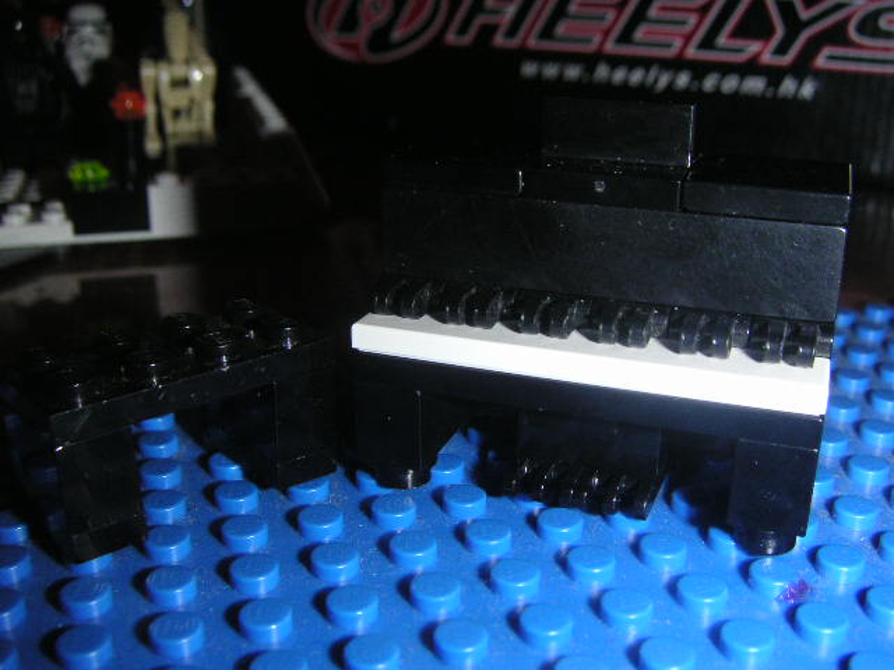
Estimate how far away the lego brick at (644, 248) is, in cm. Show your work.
Edges: (384, 233), (841, 276)
True size ≈ 4.9 cm
Apparent size = √((841 − 384)² + (276 − 233)²) = 459 px
Focal length ≈ 980 px
Depth = focal length × true size ÷ apparent size = 980 × 4.9 ÷ 459 = 10.5 cm
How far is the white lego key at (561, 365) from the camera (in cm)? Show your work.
Edges: (351, 338), (829, 389)
True size ≈ 4.9 cm
Apparent size = √((829 − 351)² + (389 − 338)²) = 481 px
Depth = focal length × true size ÷ apparent size = 980 × 4.9 ÷ 481 = 10.0 cm
